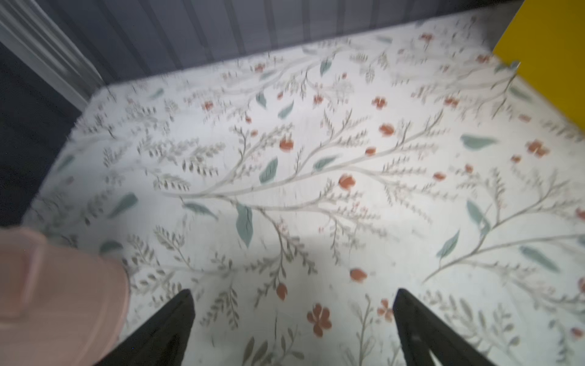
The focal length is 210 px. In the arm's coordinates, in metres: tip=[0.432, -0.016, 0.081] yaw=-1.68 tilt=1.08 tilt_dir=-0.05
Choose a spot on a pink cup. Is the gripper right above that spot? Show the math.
Pink cup: at (60, 294)
Going straight down, the gripper lands at: (302, 310)
Gap right in the image ≈ -0.132 m
Gap up in the image ≈ 0.005 m
Image right, in the arm's axes = (cos(yaw), sin(yaw)) = (cos(-1.68), sin(-1.68)) = (-0.109, -0.994)
Image up, in the arm's axes = (-sin(yaw), cos(yaw)) = (0.994, -0.109)
Move = gap right · image right + gap up · image up = -0.132 · (-0.109, -0.994) + 0.005 · (0.994, -0.109) = (0.019, 0.131) m
Goal = tip + move = (0.432, -0.016) + (0.019, 0.131) = (0.451, 0.115) m
Distance to move = √(0.019² + 0.131²) = 0.132 m
Lined up (within 0.02 m)? 0.132 ≥ 0.02, so no
